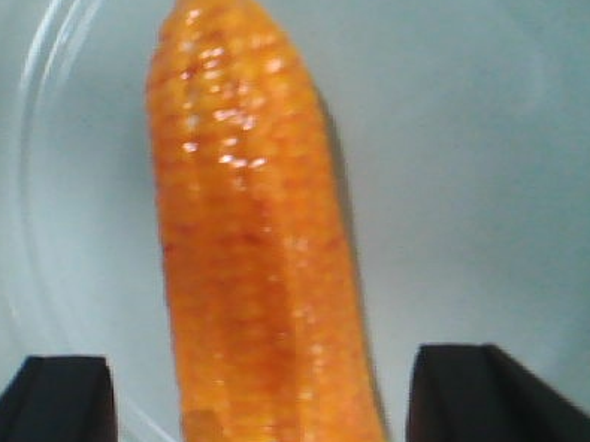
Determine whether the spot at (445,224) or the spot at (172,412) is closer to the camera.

The spot at (445,224) and the spot at (172,412) differ in depth, and the closer of them is the spot at (445,224).

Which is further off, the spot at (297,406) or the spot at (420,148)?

Ranking the spot at (297,406) and the spot at (420,148) by depth, the farther comes out as the spot at (420,148).

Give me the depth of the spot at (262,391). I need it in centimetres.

In this image, the depth of the spot at (262,391) is roughly 14.8 cm.

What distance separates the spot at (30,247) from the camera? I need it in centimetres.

The distance between the camera and the spot at (30,247) comes out to 20.4 cm.

